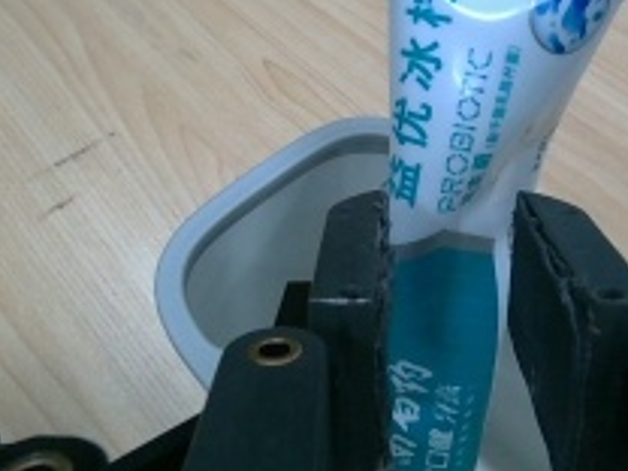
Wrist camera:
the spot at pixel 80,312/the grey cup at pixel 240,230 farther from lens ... The spot at pixel 80,312
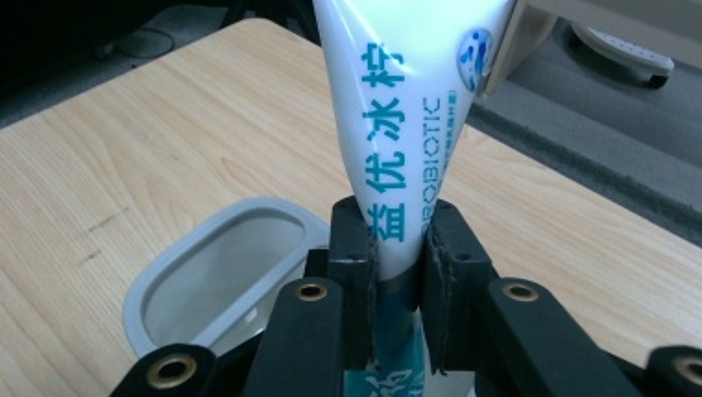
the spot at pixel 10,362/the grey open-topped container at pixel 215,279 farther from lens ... The spot at pixel 10,362
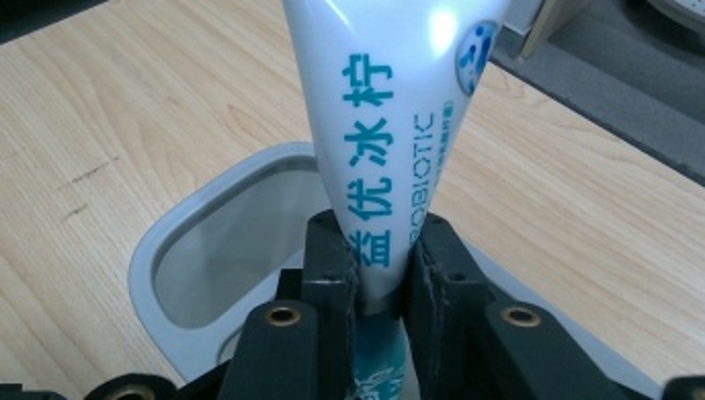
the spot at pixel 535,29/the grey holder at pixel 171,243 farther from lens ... The spot at pixel 535,29
